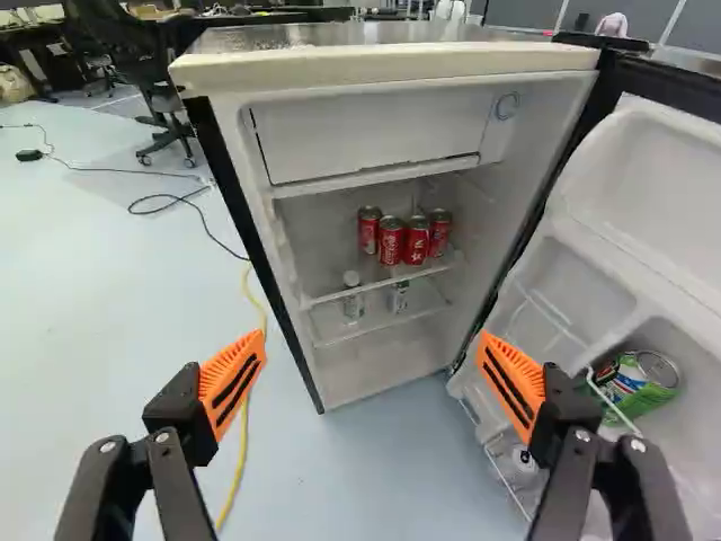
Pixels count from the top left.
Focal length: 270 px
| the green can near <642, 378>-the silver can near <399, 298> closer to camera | green can |
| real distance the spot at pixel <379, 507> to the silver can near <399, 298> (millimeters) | 488 |
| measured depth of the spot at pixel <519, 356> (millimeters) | 150 |
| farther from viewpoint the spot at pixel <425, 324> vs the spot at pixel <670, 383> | spot at pixel <425, 324> |
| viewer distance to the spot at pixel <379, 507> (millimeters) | 615 |
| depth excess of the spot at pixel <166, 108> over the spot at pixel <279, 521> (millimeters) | 1122 |
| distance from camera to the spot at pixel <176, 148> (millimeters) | 2068 |
